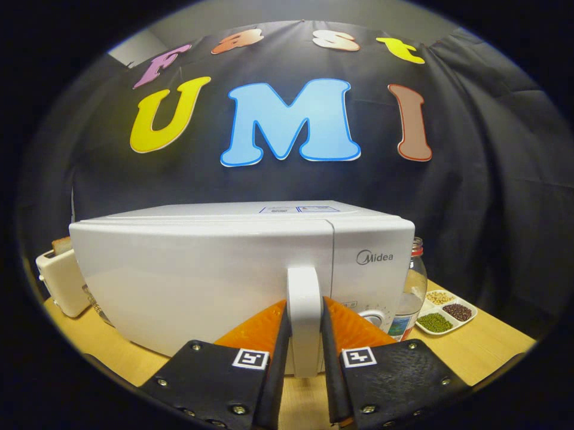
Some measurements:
| the surface at column 343, row 179 distance from lens | 46 cm |
| the red lid located at column 417, row 252 distance from lens | 18 cm |
| the surface at column 394, row 186 distance from lens | 46 cm |
| the white vertical handle located at column 304, row 298 distance from lens | 11 cm |
